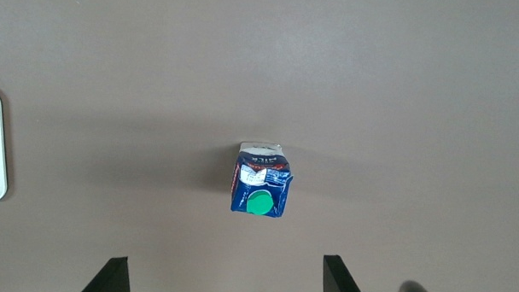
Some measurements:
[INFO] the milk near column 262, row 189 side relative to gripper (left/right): Right.
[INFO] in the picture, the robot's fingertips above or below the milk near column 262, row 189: Below.
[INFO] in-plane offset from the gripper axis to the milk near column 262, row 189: Right by 3.2 cm, down by 3.1 cm.
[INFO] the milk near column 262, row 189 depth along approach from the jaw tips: 25.2 cm.
